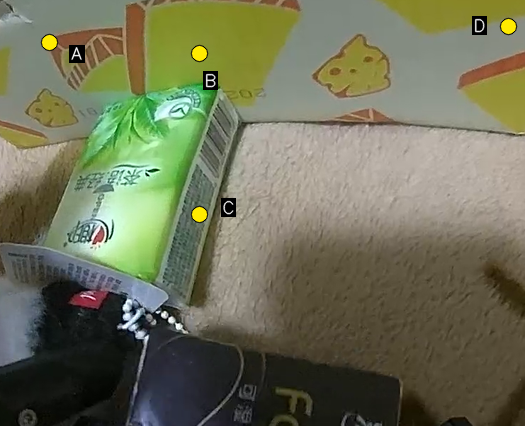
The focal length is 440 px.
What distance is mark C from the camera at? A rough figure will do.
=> 14 centimetres
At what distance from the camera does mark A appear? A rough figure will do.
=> 13 centimetres
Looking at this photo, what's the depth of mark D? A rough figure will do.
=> 10 centimetres
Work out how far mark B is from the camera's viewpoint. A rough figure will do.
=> 13 centimetres
